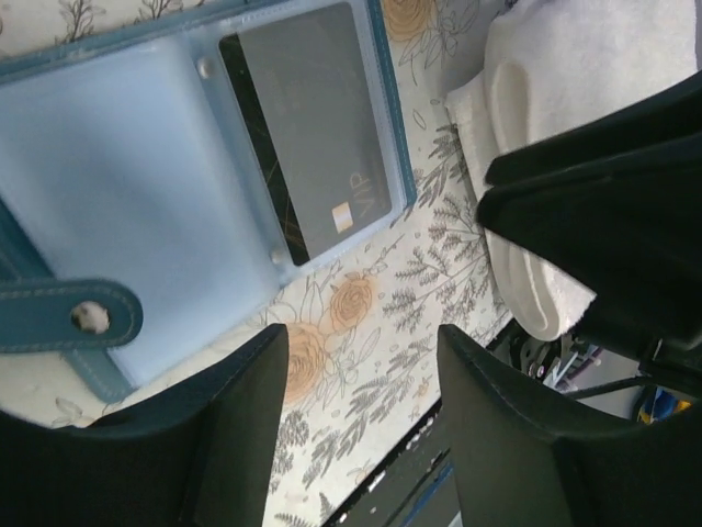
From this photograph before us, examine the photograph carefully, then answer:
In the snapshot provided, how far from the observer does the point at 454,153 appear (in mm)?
252

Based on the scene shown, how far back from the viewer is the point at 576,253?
6.06 inches

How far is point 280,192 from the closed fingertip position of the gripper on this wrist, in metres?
0.06

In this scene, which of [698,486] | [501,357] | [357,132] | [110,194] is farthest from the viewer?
[501,357]

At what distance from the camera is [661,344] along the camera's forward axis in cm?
33.2

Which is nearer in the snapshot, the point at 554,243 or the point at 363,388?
the point at 554,243

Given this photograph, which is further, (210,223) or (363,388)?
(363,388)

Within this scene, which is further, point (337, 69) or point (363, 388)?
point (363, 388)

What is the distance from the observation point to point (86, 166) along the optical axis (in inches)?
5.24

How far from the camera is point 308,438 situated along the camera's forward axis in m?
0.24

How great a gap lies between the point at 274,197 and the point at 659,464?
14.9cm

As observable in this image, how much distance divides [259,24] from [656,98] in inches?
5.30

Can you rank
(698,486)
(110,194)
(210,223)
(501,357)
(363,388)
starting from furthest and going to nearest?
1. (501,357)
2. (363,388)
3. (210,223)
4. (110,194)
5. (698,486)

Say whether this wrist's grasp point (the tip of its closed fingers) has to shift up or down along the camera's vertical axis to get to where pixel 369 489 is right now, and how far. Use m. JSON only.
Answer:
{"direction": "down", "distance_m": 0.117}

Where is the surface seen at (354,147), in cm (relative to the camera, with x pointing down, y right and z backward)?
(-4.6, 0.2, -18.9)

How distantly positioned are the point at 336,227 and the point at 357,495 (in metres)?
0.17

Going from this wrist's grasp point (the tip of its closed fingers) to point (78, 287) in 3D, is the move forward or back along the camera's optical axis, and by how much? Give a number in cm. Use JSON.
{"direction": "back", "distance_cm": 2.9}

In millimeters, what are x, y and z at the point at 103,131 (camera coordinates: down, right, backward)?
(-37, -69, -134)

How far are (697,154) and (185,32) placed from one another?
147 millimetres

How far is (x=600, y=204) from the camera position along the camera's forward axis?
142 millimetres

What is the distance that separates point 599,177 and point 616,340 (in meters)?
0.28

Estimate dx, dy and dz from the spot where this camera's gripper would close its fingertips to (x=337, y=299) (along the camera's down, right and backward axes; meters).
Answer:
(-0.003, -0.010, -0.075)

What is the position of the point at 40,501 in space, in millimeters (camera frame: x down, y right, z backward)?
(21, -27, -42)

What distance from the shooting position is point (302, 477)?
0.795ft

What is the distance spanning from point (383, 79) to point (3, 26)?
0.12 metres

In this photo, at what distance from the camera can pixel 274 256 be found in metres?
0.18

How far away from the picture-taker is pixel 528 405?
0.08 metres
